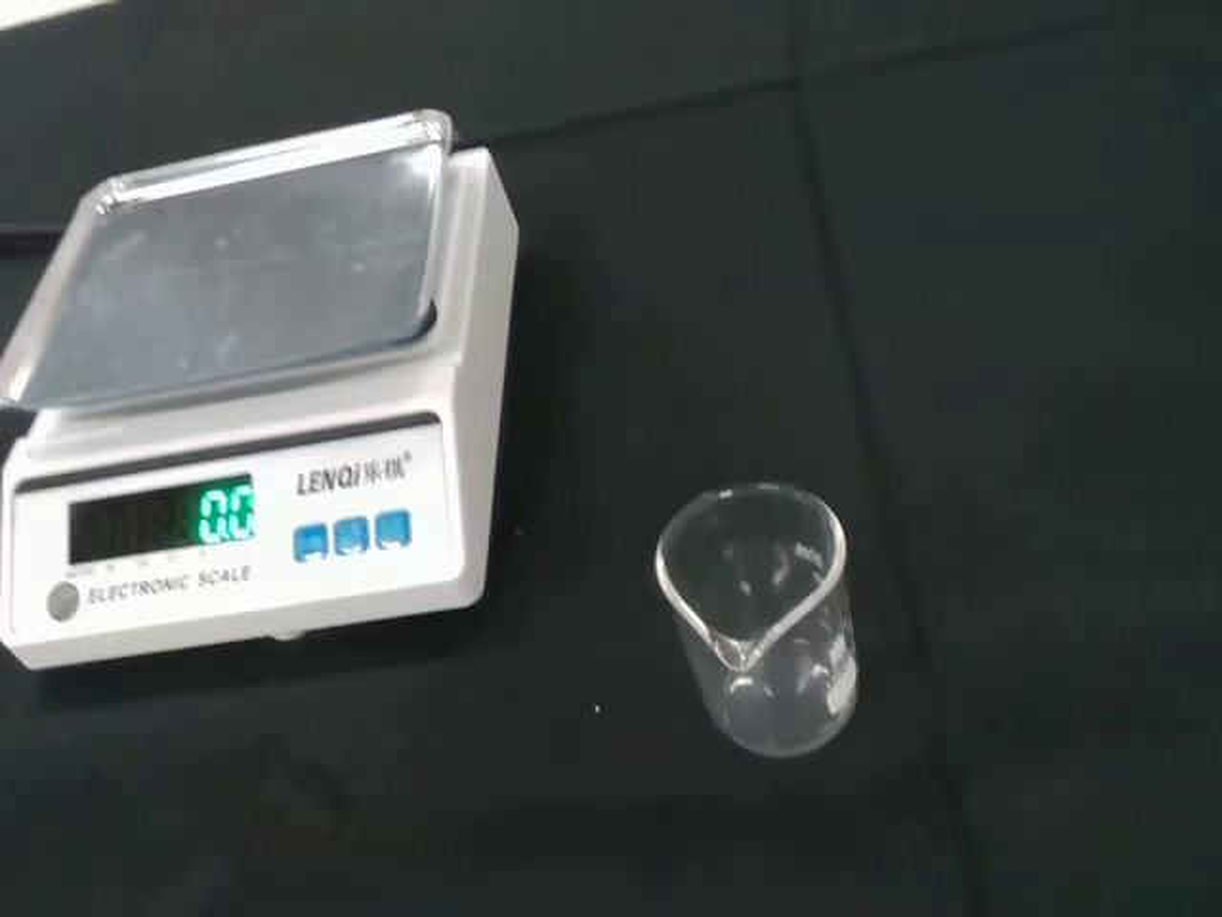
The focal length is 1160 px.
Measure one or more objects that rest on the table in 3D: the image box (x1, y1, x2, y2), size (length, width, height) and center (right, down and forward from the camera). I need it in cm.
1. clear glass beaker: [655, 483, 857, 757]; [5.4, 5.2, 7.7]; [4.7, 5.2, 35.2] cm

